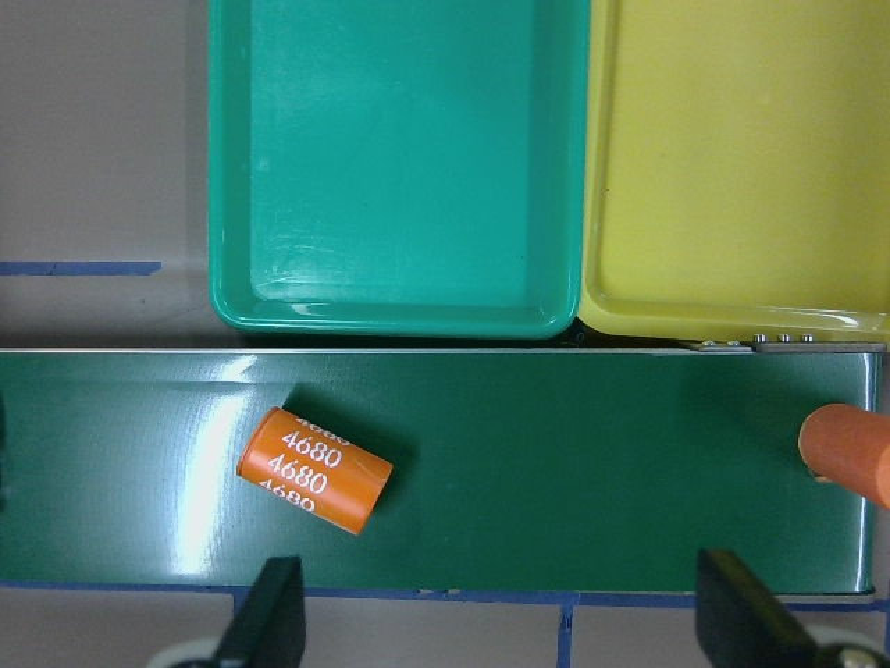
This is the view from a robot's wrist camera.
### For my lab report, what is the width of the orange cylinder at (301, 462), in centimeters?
Roughly 4.6 centimeters.

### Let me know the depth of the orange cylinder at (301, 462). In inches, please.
Roughly 14.8 inches.

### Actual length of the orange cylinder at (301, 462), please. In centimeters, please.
Roughly 8.1 centimeters.

